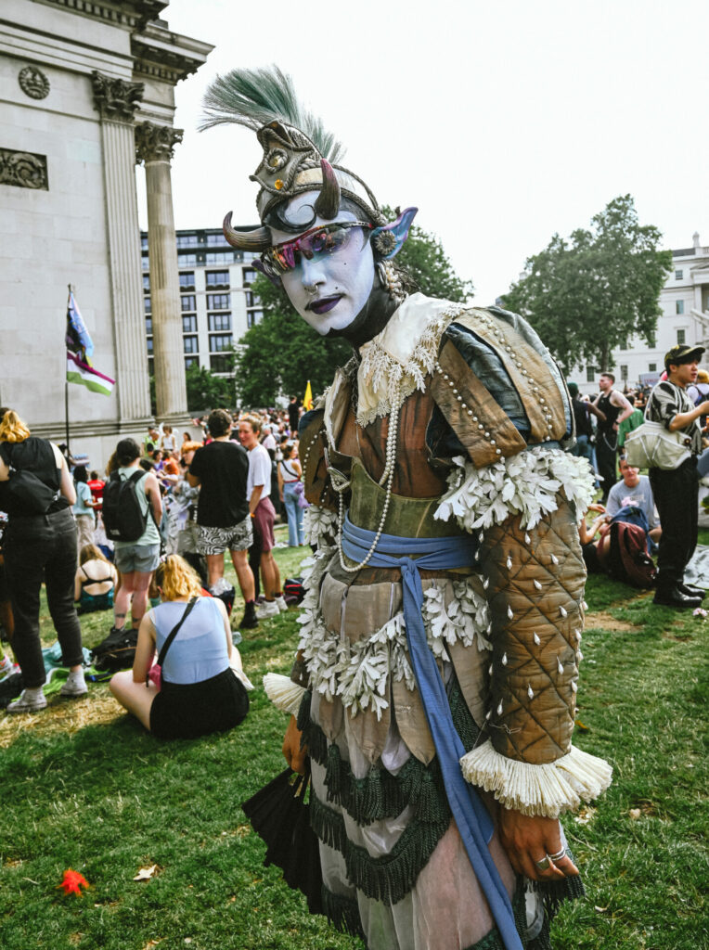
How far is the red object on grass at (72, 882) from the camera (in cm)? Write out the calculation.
Endpoints: (59, 885), (89, 885)
Actual size ≈ 15.1 cm
Apparent size = 89 - 59 = 30 px
Focal length ≈ 670 px
Depth = focal length · actual size / apparent size = 670 · 15.1 / 30 = 337.2 cm
